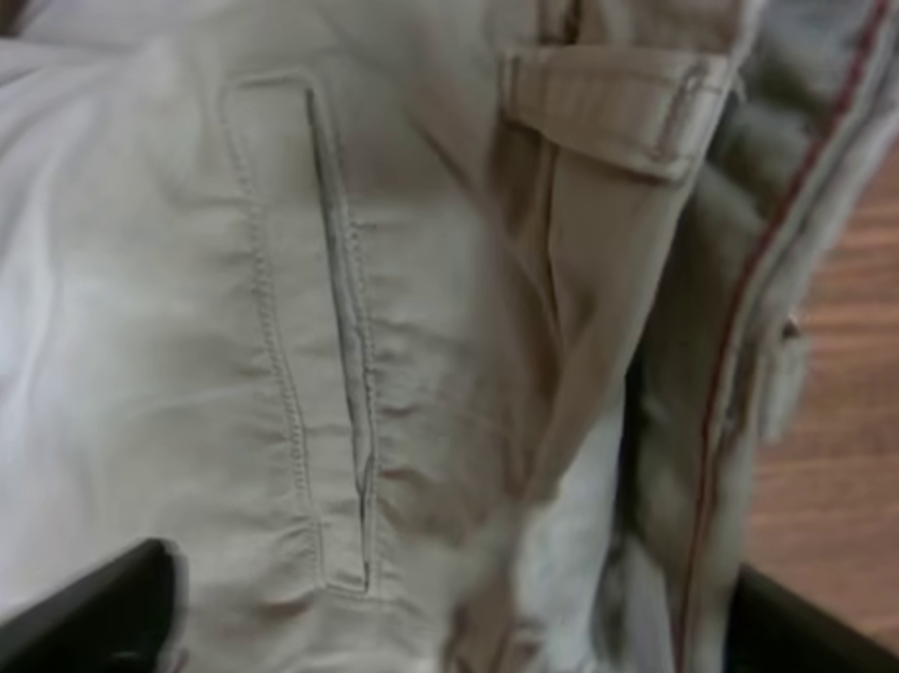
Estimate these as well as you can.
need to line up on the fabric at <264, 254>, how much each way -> 0.053 metres left; 0.014 metres up.
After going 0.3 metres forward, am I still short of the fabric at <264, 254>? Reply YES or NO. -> NO.
